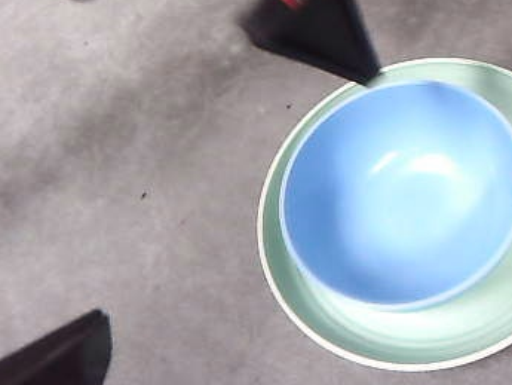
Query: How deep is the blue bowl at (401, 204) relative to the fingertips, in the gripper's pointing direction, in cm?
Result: 27.6
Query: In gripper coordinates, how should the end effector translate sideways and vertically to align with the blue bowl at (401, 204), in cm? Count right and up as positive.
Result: [+2.8, -9.9]
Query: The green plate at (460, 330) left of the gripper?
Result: no
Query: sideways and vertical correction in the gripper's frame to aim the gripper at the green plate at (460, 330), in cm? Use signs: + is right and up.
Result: [+5.6, -14.1]
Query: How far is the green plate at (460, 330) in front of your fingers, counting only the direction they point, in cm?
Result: 20.2
